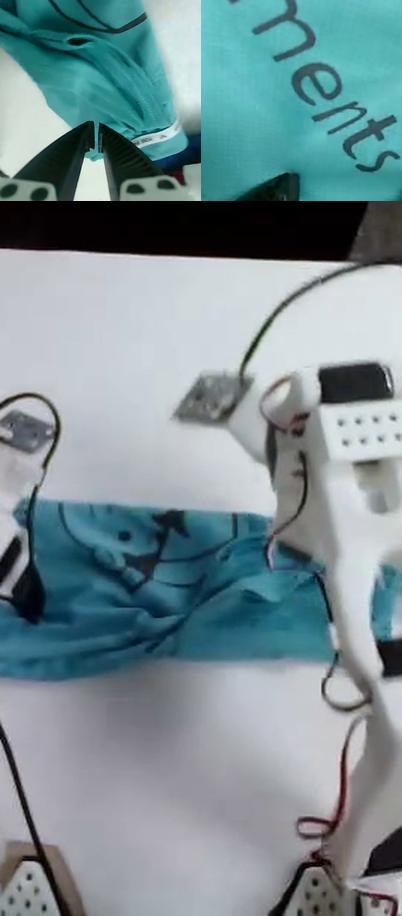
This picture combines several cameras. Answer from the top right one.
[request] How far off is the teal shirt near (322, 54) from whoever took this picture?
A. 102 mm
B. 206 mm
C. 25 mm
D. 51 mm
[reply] A.
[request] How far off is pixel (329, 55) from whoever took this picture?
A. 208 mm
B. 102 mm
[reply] B.
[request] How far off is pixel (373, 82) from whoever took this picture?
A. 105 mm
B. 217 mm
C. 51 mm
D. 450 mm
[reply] A.
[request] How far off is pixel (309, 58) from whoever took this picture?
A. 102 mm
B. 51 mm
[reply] A.
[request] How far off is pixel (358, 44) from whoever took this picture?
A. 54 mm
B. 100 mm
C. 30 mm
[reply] B.
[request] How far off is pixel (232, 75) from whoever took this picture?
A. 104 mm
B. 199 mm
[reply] A.
